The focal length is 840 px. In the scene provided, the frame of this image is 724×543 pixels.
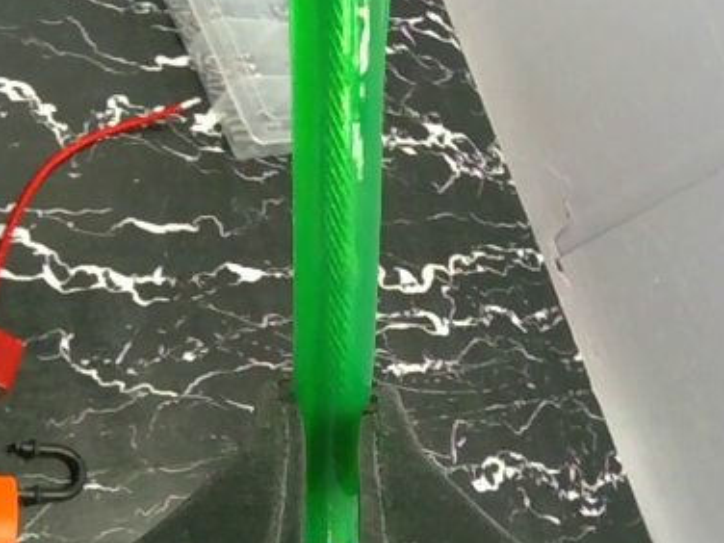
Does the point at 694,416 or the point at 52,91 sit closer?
the point at 52,91

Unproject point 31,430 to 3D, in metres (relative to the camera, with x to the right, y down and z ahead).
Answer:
(-0.183, 0.088, 0.454)

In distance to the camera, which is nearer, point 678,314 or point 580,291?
point 678,314

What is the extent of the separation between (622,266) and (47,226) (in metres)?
0.530

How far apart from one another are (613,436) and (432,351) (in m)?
0.224

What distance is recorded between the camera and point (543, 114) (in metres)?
0.863

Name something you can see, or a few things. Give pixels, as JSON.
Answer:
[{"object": "green cable", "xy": [339, 172]}, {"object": "clear plastic box", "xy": [241, 25]}]

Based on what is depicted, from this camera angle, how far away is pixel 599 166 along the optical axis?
816 millimetres

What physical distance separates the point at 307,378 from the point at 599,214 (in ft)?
2.419

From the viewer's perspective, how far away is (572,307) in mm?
826

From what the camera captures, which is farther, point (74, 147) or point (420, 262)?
point (420, 262)

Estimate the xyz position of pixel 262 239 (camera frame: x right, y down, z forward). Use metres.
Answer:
(-0.074, -0.023, 0.617)

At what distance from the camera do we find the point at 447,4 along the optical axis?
3.065ft

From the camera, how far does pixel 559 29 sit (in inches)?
33.45

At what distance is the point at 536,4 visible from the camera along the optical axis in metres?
0.871

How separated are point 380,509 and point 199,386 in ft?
1.505

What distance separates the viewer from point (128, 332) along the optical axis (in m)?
0.517

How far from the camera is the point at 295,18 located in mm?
108
